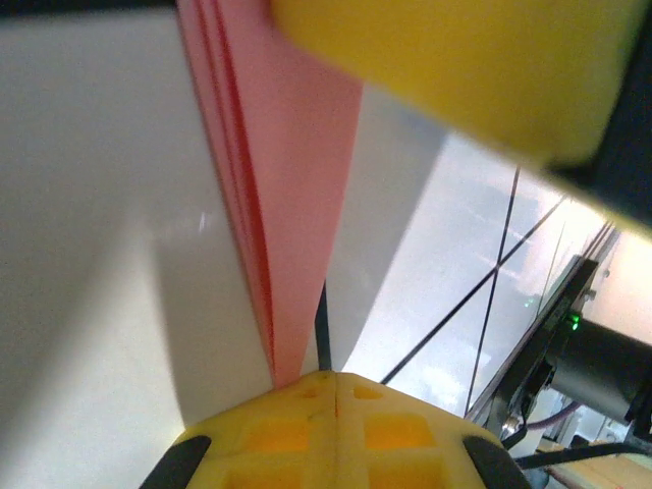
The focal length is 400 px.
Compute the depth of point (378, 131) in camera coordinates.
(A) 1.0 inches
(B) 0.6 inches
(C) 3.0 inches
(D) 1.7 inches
C
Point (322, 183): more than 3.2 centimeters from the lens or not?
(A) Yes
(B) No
A
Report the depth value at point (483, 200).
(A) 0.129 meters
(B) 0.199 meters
A
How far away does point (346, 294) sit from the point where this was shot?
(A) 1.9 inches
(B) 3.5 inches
B
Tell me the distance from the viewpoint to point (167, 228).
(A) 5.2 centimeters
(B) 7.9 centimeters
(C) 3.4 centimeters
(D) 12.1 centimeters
A
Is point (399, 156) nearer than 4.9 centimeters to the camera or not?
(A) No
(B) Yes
A
